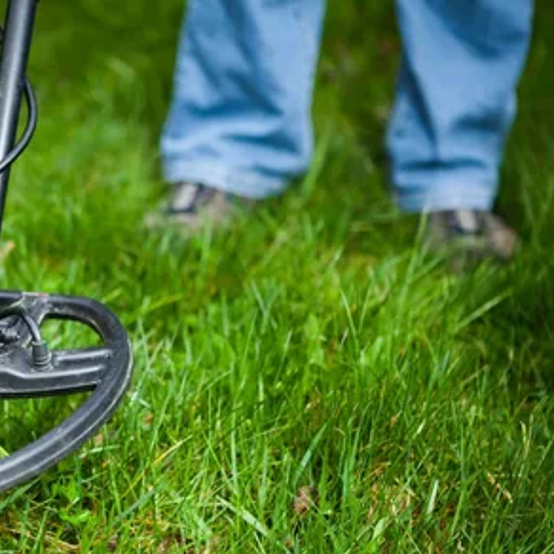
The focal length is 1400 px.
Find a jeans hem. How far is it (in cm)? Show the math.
Position in the image: (446, 200)
Edge pixels: (397, 202), (494, 198)
Span in pixels = √((494 − 397)² + (202 − 198)²) = 97 px
Actual span ≈ 17.4 cm
Distance from the camera = focal length × actual span / span in pixels = 1400 × 17.4 / 97 = 251.1 cm
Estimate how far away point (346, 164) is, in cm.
273.6
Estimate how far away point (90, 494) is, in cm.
189.3
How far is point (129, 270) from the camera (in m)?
2.37
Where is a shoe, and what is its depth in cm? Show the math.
Position in the image: (198, 209)
Edge pixels: (145, 219), (253, 202)
Span in pixels = √((253 − 145)² + (219 − 202)²) = 109 px
Actual span ≈ 19.7 cm
Distance from the camera = focal length × actual span / span in pixels = 1400 × 19.7 / 109 = 253.0 cm
